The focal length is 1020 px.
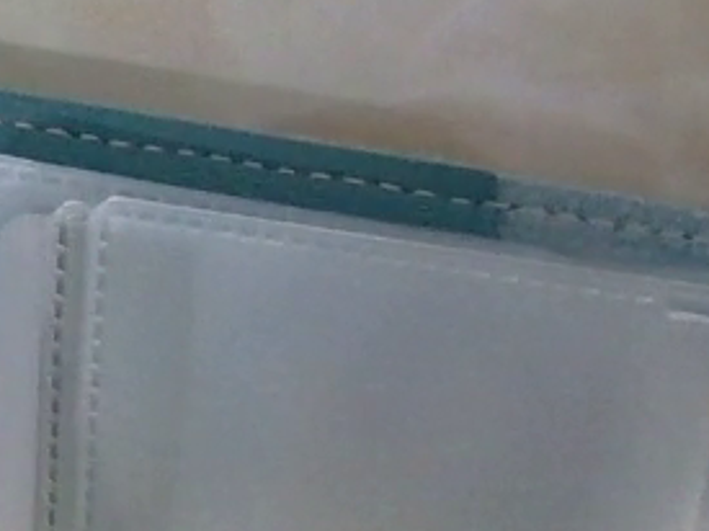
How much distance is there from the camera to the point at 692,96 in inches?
3.38

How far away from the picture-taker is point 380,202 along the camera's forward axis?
9.0 centimetres

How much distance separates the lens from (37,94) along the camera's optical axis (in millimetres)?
102

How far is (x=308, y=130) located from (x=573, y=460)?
38 mm

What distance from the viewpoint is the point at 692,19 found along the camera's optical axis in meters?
0.086

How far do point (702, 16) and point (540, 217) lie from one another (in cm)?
2.1

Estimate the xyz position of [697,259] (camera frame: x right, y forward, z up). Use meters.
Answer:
(0.030, 0.085, 0.001)

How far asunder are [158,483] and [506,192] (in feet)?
0.130

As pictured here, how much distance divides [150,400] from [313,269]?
18 millimetres

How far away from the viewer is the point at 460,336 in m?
0.088

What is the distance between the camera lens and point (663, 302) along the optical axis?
0.280 ft

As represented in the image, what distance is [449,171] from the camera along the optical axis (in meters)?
0.090

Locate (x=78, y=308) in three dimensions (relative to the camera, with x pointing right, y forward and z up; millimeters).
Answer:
(-25, 96, -4)

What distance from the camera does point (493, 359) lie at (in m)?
0.088

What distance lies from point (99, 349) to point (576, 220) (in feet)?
0.143

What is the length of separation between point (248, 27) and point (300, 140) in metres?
0.012

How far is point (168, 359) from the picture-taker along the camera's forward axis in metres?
0.088

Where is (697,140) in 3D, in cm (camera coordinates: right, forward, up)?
(2.9, 8.6, 1.1)
